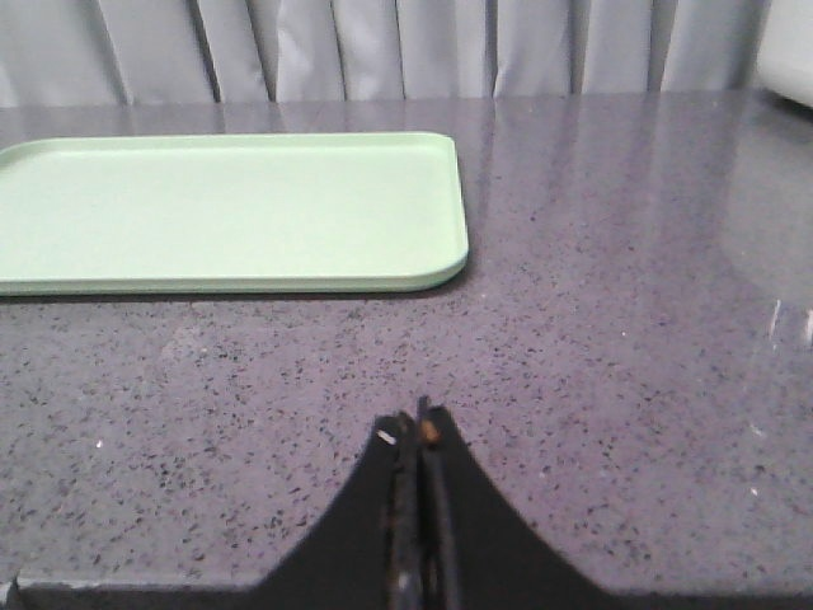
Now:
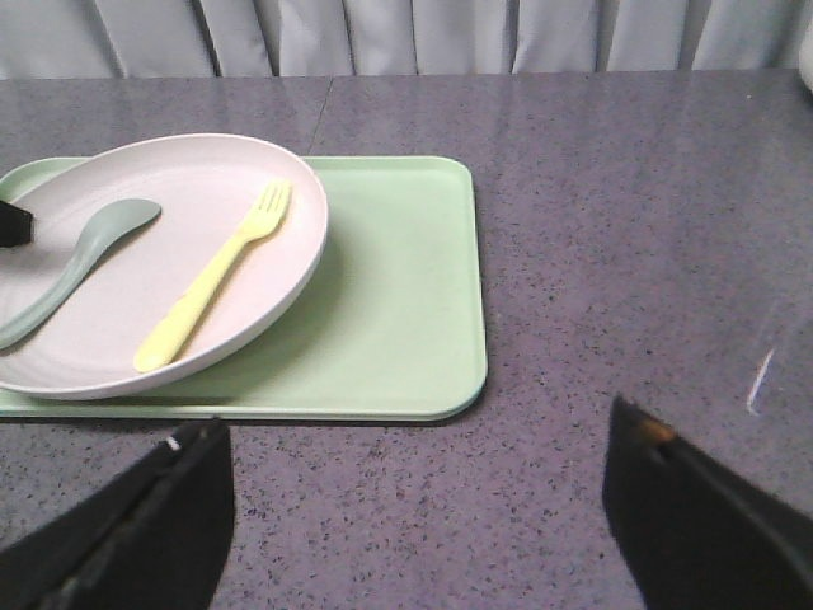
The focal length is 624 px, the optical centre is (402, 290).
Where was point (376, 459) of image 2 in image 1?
[355, 320]
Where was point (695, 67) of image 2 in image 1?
[664, 89]
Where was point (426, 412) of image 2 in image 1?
[404, 276]
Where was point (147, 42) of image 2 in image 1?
[153, 70]
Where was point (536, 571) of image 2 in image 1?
[521, 389]
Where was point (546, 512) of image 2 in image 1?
[531, 350]
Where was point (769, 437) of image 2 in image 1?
[759, 298]
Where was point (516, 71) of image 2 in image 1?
[497, 95]
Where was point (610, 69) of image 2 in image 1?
[585, 91]
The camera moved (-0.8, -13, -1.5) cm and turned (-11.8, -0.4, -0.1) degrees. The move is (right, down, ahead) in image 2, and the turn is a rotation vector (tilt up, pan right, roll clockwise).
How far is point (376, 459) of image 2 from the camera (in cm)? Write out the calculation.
In image 1: (355, 320)
Lens distortion: small
With the camera's turn undone = (355, 320) rotated by (11.8, 0.4, 0.1) degrees = (359, 191)
Parallax in y = 191 - 459 = -268 px
Pixels from centre = 191 - 290 = -99 px
Depth = (focal length · move down - pixels from centre · move ahead) / parallax = (624 · (-13) - (-99) · (-1.5)) / (-268) = (-8112 - 148.5) / (-268) = -8260.5 / (-268) = 30.8 cm
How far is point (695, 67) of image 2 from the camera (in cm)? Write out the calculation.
In image 1: (664, 89)
Lens distortion: small
With the camera's turn undone = (664, 89) rotated by (11.8, 0.4, 0.1) degrees = (695, -66)
Parallax in y = -66 - 67 = -133 px
Pixels from centre = -66 - 290 = -356 px
Depth = (focal length · move down - pixels from centre · move ahead) / parallax = (624 · (-13) - (-356) · (-1.5)) / (-133) = (-8112 - 534) / (-133) = -8646 / (-133) = 65.0 cm
